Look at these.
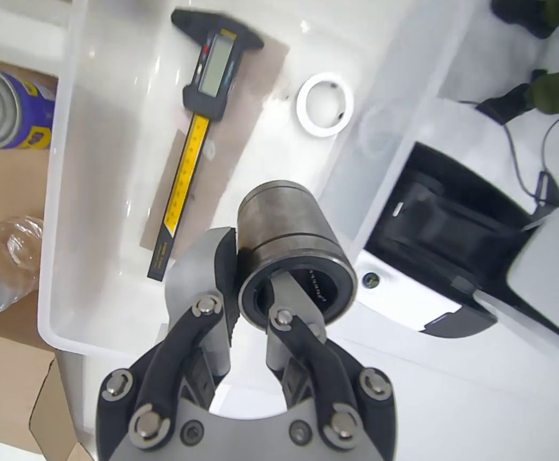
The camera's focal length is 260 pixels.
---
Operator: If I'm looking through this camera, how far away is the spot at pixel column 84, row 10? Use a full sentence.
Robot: The camera is separated from the spot at pixel column 84, row 10 by 0.117m.
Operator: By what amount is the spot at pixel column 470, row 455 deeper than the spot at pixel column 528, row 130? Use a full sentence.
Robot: The depth of the spot at pixel column 470, row 455 exceeds that of the spot at pixel column 528, row 130 by 0.548m.
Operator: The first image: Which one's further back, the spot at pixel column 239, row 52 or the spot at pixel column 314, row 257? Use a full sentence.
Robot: Between the spot at pixel column 239, row 52 and the spot at pixel column 314, row 257, the greater distance from the camera belongs to the spot at pixel column 239, row 52.
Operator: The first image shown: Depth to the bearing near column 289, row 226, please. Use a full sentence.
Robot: The picture puts the bearing near column 289, row 226 at a depth of 0.122m.
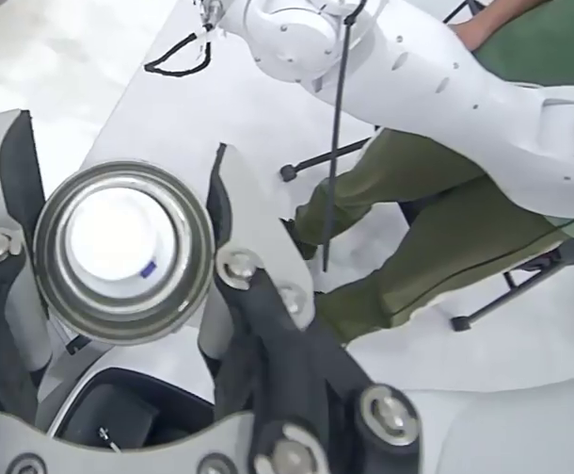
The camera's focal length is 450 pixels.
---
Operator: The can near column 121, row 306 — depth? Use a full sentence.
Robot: From the viewpoint of this photo, the can near column 121, row 306 is 0.103m away.
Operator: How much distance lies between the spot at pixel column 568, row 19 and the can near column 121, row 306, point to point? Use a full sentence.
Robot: A straight line from the spot at pixel column 568, row 19 to the can near column 121, row 306 would be 0.992m long.
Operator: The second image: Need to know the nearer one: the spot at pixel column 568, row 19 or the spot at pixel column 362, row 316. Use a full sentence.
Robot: Between the spot at pixel column 568, row 19 and the spot at pixel column 362, row 316, the one more in the foreground is the spot at pixel column 568, row 19.
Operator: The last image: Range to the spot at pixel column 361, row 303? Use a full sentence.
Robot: The camera depth at the spot at pixel column 361, row 303 is 1.234m.
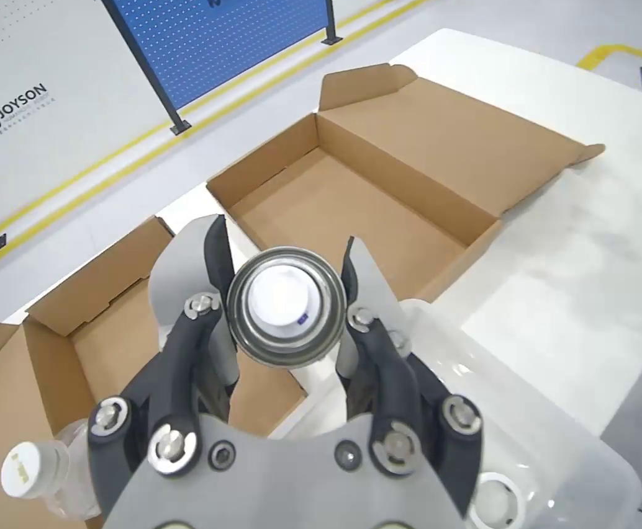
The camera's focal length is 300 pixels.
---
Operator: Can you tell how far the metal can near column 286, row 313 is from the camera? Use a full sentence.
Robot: The metal can near column 286, row 313 has a depth from the camera of 0.106m.
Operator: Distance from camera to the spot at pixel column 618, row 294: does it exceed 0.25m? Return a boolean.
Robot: True
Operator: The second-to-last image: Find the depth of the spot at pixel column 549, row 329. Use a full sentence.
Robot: The spot at pixel column 549, row 329 has a depth from the camera of 2.223m.
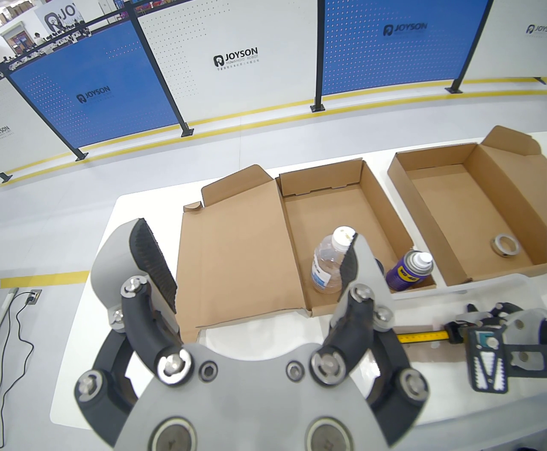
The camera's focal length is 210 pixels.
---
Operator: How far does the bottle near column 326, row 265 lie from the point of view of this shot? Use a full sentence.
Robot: The bottle near column 326, row 265 lies at roughly 0.309m from the camera.
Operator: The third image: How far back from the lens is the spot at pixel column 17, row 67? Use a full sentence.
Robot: The spot at pixel column 17, row 67 is at a depth of 1.269m.
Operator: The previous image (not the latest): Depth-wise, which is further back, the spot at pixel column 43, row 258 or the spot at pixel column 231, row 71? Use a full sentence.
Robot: Of the two, the spot at pixel column 43, row 258 and the spot at pixel column 231, row 71, the farther is the spot at pixel column 231, row 71.
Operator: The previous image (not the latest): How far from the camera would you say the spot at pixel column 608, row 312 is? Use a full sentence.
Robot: In camera coordinates, the spot at pixel column 608, row 312 has a depth of 0.331m.
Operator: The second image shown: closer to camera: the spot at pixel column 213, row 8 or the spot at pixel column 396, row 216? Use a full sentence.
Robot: In the comparison between the spot at pixel column 213, row 8 and the spot at pixel column 396, row 216, the closer to the camera is the spot at pixel column 213, row 8.
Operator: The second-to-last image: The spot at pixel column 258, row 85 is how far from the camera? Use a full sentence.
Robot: Measured from the camera, the spot at pixel column 258, row 85 is 2.218m away.
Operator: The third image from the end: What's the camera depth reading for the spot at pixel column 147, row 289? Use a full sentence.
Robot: The picture puts the spot at pixel column 147, row 289 at a depth of 0.105m.
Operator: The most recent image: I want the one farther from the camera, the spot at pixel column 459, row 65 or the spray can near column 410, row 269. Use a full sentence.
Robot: From the camera's viewpoint, the farther of the spot at pixel column 459, row 65 and the spray can near column 410, row 269 is the spot at pixel column 459, row 65.
